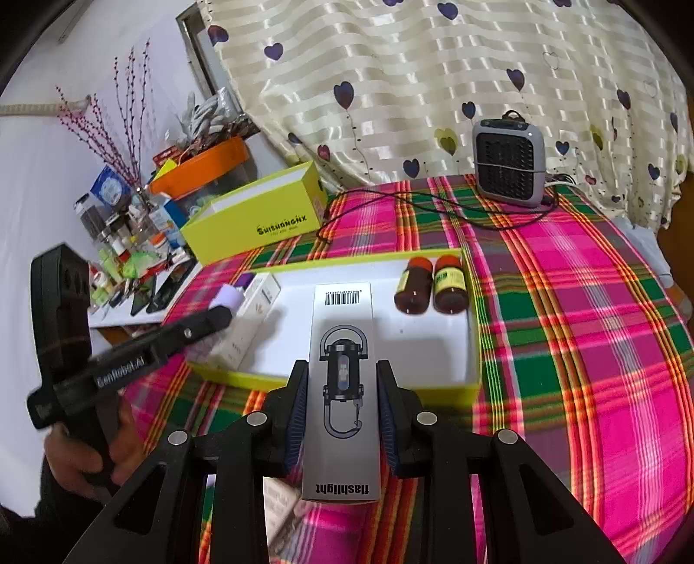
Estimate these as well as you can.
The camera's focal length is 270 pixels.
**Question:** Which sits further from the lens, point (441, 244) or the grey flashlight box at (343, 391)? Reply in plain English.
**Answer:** In terms of distance to the camera, between the grey flashlight box at (343, 391) and point (441, 244) the larger belongs to point (441, 244).

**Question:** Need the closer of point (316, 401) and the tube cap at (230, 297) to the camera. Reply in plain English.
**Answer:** Of point (316, 401) and the tube cap at (230, 297), nearest the camera position is point (316, 401).

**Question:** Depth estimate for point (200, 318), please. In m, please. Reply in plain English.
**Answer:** The depth of point (200, 318) is 0.172 meters.

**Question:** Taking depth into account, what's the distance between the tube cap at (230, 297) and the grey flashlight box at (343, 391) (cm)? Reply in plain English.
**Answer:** Between the tube cap at (230, 297) and the grey flashlight box at (343, 391), the distance is 13.5 centimeters.

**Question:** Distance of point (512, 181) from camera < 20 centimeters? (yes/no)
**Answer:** No.

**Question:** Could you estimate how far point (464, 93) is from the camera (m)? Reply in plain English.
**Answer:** Point (464, 93) is at a depth of 0.436 meters.

